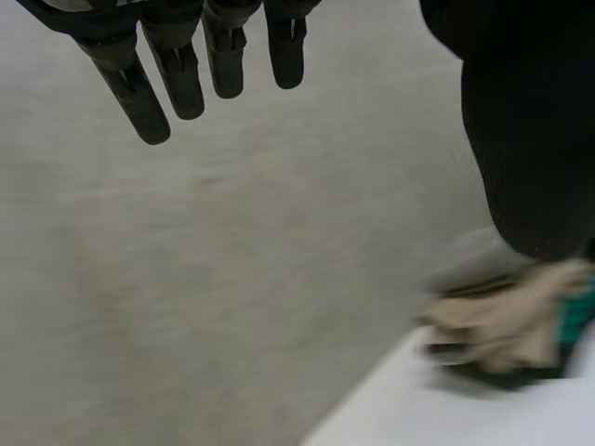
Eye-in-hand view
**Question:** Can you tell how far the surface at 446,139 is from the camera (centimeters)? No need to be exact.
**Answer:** Approximately 138 centimeters.

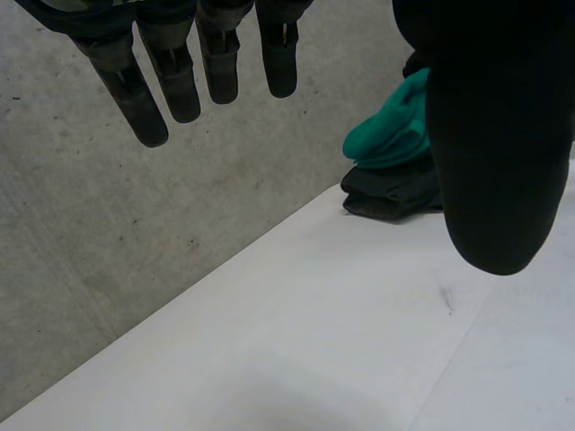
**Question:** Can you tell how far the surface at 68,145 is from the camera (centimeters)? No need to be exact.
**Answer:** Approximately 59 centimeters.

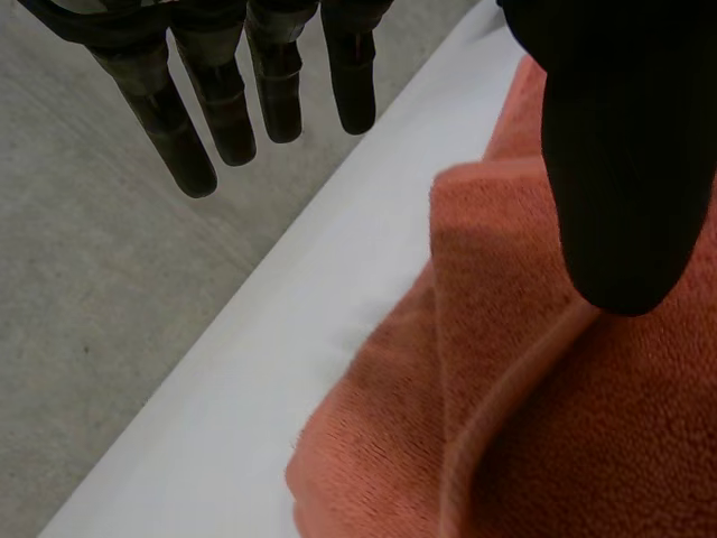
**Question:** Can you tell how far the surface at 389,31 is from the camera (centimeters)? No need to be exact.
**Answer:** Approximately 75 centimeters.

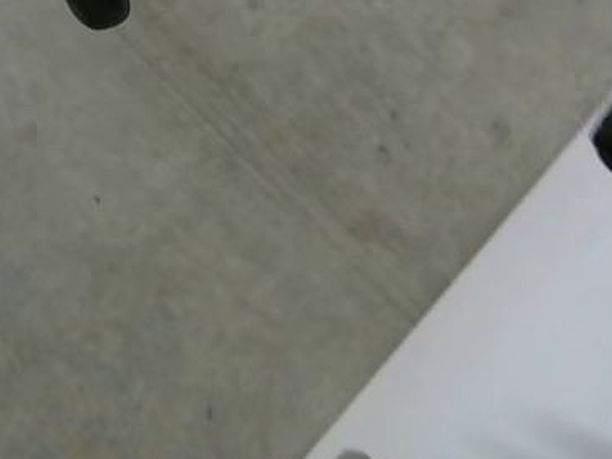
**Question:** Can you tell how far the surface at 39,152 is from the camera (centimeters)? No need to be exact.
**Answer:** Approximately 63 centimeters.

